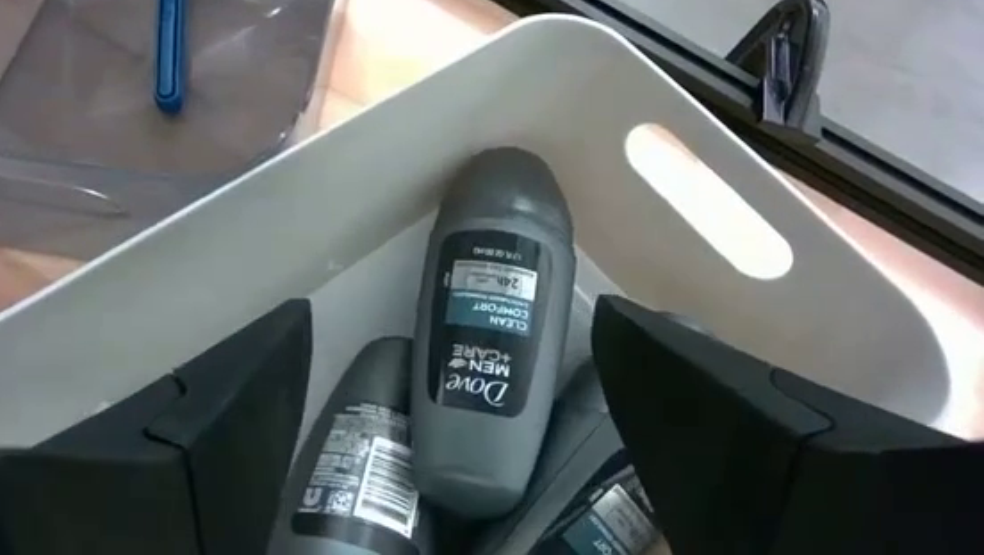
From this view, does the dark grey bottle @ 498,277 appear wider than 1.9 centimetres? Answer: yes
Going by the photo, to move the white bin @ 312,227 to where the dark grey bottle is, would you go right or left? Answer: right
